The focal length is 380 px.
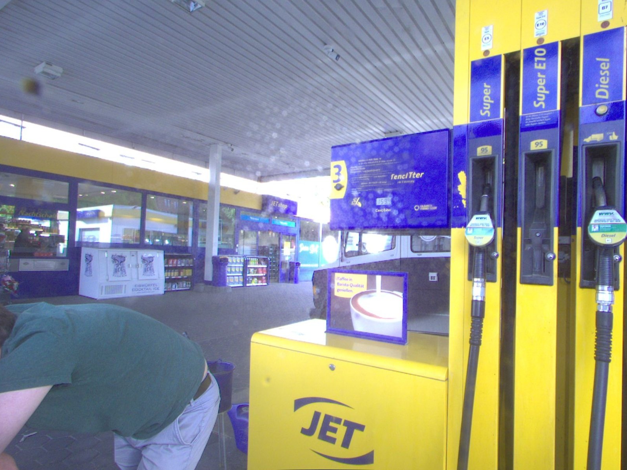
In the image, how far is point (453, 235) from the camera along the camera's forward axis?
1.20m

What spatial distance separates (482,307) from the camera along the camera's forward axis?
487 cm

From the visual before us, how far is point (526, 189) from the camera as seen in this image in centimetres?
117

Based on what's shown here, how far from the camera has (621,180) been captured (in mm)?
1073

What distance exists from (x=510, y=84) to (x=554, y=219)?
0.46 m

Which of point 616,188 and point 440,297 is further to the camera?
point 440,297

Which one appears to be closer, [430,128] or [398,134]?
[430,128]

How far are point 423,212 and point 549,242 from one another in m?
0.41

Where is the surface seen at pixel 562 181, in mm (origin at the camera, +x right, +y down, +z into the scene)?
(746, -149, 1107)

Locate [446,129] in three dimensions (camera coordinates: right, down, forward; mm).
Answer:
(443, -326, 1233)

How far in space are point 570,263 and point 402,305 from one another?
4.51 m

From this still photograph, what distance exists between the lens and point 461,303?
5.01 m

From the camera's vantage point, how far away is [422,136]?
1453 millimetres

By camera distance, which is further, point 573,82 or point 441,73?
point 573,82

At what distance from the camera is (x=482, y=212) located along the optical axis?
1296mm

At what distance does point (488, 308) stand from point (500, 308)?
0.45 ft

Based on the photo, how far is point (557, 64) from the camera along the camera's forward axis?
42.0 inches

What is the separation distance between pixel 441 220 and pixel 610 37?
2.24 ft

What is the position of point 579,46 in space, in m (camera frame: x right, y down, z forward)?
(0.73, -0.49, 1.02)

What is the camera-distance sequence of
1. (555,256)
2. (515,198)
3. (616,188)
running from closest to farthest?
(616,188) → (555,256) → (515,198)

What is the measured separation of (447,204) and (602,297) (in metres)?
4.05

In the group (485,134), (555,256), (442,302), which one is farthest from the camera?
(442,302)

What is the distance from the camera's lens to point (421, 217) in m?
1.23
